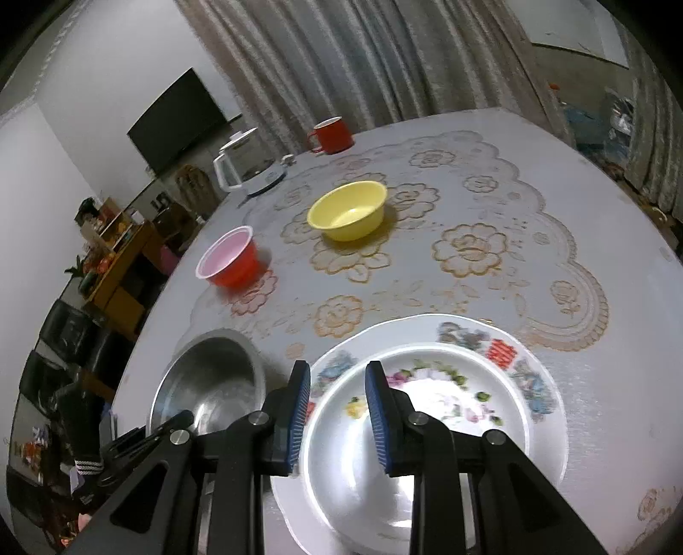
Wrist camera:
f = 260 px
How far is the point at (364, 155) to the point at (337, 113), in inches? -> 51.1in
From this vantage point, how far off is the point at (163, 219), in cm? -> 224.2cm
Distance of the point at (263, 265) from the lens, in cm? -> 40.7cm
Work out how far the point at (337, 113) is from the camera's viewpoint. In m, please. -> 1.462m
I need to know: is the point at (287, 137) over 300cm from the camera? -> no
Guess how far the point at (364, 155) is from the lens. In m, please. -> 0.549m
